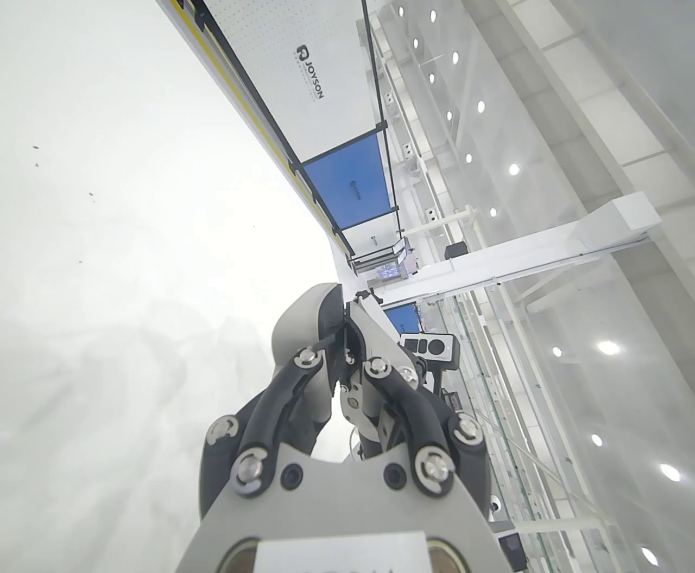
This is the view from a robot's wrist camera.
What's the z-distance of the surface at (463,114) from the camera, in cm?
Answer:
Approx. 440.9 centimeters
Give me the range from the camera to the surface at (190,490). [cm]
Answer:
Approx. 16.4 centimeters
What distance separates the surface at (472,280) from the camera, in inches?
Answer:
Approx. 148.6 inches
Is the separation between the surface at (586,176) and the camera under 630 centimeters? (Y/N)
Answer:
Y
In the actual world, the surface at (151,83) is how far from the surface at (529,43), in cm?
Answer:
Approx. 518.1 centimeters
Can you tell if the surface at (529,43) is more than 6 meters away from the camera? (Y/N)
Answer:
N
